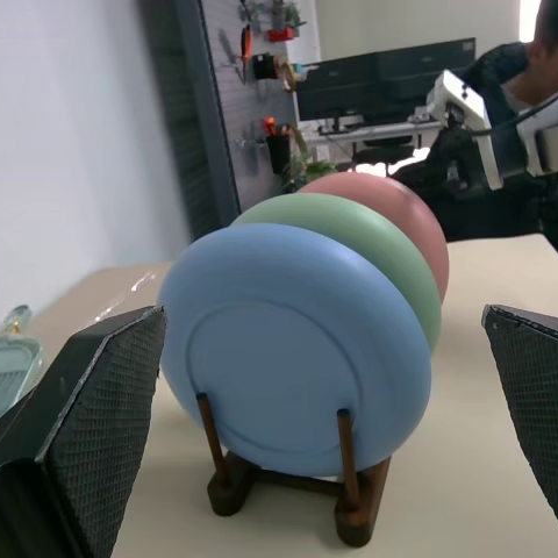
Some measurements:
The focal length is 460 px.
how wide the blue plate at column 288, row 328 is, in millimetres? ~175 millimetres
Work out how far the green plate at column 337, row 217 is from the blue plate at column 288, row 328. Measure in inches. ~3.5 inches
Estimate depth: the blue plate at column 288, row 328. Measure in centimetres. ~25.6 centimetres
